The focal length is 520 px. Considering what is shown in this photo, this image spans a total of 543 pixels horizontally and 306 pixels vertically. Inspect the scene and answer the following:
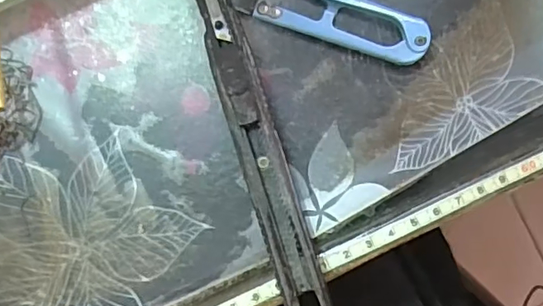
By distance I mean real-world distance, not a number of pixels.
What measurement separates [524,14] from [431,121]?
0.057 metres

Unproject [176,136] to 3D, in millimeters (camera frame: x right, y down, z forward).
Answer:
(-39, -7, 218)

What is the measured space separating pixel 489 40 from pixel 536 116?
0.119ft

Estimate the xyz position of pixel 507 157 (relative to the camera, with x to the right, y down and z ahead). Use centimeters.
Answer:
(9.6, 0.2, 20.7)

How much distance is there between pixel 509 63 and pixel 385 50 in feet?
0.169

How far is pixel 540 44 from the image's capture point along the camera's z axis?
0.201 metres

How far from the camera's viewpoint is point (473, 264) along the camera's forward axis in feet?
2.773

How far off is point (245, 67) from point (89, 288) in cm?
10.9

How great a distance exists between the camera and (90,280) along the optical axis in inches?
8.68

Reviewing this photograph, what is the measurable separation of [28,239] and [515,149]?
20.2 centimetres

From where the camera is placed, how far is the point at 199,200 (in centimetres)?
21.8

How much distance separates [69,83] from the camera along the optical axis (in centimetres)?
22.3

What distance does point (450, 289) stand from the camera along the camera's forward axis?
420mm

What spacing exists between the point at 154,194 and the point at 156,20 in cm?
7.2

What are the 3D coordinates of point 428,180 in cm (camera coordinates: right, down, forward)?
(6.4, 1.1, 20.9)

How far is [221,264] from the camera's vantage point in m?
0.216

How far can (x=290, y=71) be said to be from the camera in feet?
0.702

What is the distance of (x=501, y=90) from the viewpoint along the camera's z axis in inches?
8.07
